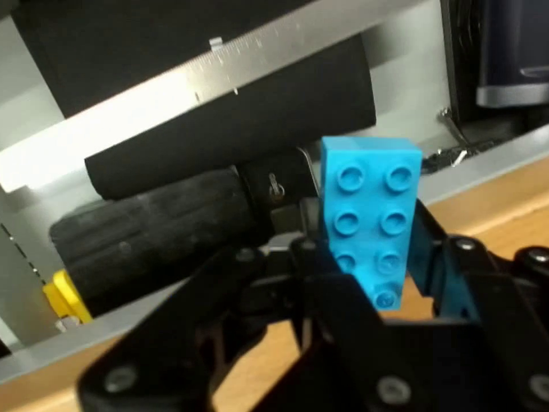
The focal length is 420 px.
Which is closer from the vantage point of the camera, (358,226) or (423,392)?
(423,392)

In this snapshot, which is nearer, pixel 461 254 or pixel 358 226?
pixel 461 254

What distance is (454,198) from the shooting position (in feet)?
0.73

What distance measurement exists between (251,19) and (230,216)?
13.6 cm

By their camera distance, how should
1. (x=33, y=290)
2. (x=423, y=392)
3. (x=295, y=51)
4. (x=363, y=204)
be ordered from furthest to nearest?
(x=33, y=290), (x=295, y=51), (x=363, y=204), (x=423, y=392)

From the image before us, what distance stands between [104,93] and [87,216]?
0.301ft

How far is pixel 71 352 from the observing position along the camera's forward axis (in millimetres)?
262

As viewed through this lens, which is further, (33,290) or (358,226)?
(33,290)

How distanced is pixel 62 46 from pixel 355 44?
0.20 metres

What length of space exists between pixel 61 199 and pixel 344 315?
1.025 feet

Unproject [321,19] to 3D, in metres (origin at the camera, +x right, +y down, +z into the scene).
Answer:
(0.030, -0.119, 0.266)

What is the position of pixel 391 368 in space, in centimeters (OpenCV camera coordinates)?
(2.0, 2.7, 7.0)

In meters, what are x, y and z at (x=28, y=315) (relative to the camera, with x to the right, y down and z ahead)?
(-0.189, 0.084, 0.330)

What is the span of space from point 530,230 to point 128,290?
280 mm

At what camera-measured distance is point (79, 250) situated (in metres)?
0.33

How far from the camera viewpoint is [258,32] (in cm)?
27.1

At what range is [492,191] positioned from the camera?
212mm

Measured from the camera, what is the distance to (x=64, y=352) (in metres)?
0.27

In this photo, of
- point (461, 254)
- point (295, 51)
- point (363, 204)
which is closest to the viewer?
point (461, 254)

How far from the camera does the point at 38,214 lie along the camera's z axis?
0.34 meters

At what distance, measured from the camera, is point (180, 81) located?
11.12 inches

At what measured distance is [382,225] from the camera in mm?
146

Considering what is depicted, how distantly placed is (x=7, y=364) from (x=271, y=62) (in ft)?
0.88
